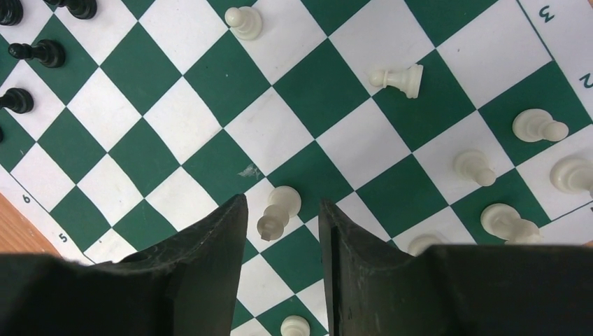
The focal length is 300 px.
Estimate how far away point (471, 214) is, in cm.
16.4
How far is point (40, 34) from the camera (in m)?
0.175
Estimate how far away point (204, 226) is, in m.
0.103
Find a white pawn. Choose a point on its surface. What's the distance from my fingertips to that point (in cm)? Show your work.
Where the fingertips would meet: pixel (281, 202), depth: about 14.9 cm
White pawn: pixel (404, 80), depth: about 14.0 cm
Forward = object depth - fingertip depth = 14.0 - 14.9 = -0.9 cm
Right of the fingertips: about 5.8 cm
Down from the fingertips: about -5.8 cm
Total distance = sqrt(forward^2 + right^2 + down^2) = sqrt((-0.9)^2 + 5.8^2 + (-5.8)^2) = 8.3 cm
